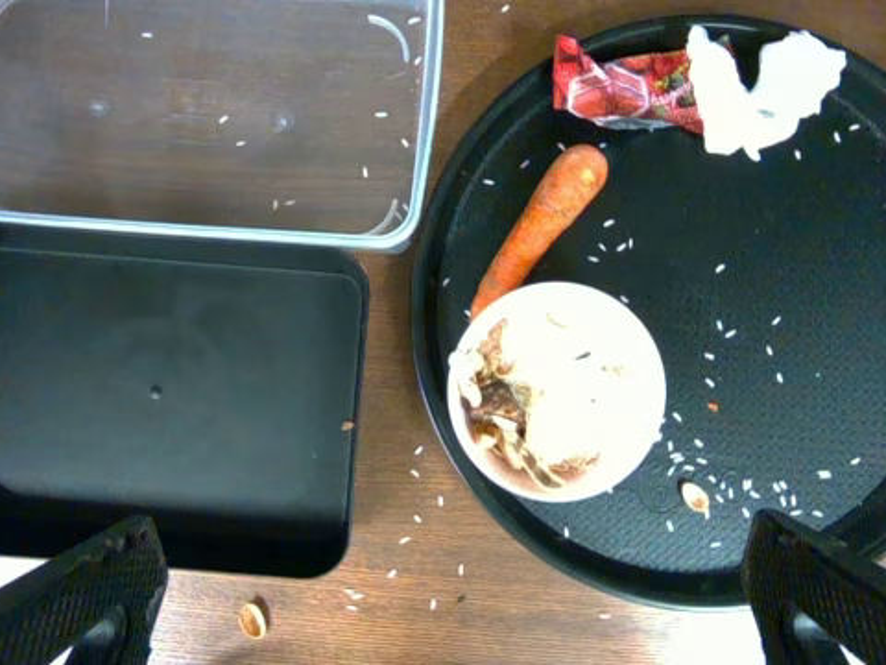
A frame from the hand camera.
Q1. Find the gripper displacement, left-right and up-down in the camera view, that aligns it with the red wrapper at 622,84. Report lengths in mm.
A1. Aligning the claw with the red wrapper at 622,84 in the gripper's own frame takes 98 mm to the right and 49 mm up.

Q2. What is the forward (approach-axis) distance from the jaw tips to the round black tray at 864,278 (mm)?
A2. Projected onto the approach axis, the distance from the fingertips to the round black tray at 864,278 comes to 285 mm.

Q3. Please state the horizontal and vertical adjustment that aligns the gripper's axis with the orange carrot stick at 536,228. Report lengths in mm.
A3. The alignment correction needed for the orange carrot stick at 536,228 in the tool frame is 45 mm to the right and 28 mm down.

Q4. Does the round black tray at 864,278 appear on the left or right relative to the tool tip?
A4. Compared with the jaws, the round black tray at 864,278 is off to the right.

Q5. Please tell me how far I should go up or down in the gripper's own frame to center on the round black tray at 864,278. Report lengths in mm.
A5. In the end effector's frame, the vertical correction needed to align with the round black tray at 864,278 is 62 mm down.

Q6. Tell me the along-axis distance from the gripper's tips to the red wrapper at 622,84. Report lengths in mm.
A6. The approach-axis offset between the TCP and the red wrapper at 622,84 is 319 mm.

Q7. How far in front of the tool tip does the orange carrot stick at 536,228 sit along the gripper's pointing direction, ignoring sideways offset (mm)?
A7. To be level with the orange carrot stick at 536,228, the gripper must still advance 276 mm.

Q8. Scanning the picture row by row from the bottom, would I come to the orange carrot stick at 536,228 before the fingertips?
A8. No.

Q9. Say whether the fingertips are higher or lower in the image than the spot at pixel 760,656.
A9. In the image, the fingertips appear higher than the spot at pixel 760,656.

